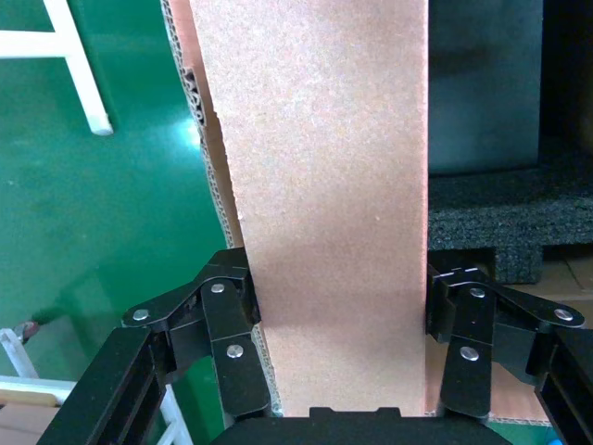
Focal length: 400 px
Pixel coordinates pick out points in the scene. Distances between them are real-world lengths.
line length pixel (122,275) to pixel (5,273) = 76 centimetres
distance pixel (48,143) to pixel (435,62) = 171 centimetres
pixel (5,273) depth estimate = 214 centimetres
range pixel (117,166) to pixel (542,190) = 158 centimetres
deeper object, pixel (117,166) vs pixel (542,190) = Pixel (117,166)
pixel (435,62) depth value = 39 centimetres
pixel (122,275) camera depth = 192 centimetres
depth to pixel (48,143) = 165 centimetres
